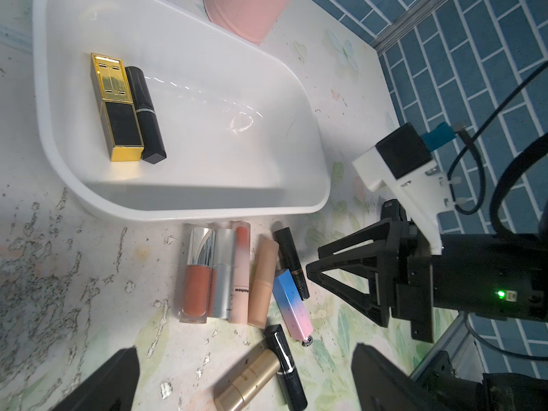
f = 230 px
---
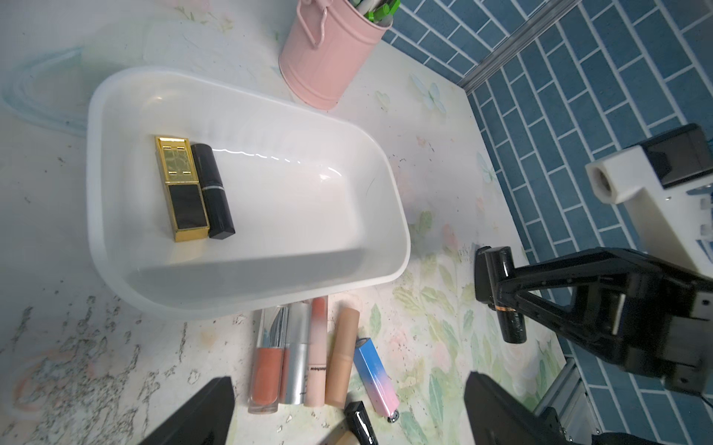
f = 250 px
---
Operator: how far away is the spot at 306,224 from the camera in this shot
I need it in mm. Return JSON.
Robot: {"estimate_mm": 274}
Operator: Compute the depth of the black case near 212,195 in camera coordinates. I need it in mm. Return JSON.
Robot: {"estimate_mm": 203}
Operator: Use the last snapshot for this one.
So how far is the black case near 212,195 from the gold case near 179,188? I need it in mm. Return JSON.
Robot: {"estimate_mm": 23}
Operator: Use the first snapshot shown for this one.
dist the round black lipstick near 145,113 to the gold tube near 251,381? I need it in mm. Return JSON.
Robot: {"estimate_mm": 233}
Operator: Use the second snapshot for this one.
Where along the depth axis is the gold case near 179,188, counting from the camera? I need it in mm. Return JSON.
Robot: {"estimate_mm": 190}
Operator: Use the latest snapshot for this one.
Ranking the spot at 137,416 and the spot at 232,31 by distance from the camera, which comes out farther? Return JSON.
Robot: {"estimate": "spot at 232,31"}
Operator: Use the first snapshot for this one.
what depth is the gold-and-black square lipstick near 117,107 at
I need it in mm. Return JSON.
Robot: {"estimate_mm": 169}
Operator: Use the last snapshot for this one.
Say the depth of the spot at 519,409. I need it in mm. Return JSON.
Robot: {"estimate_mm": 71}
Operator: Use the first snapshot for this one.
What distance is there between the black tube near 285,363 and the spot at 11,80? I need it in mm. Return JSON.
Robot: {"estimate_mm": 312}
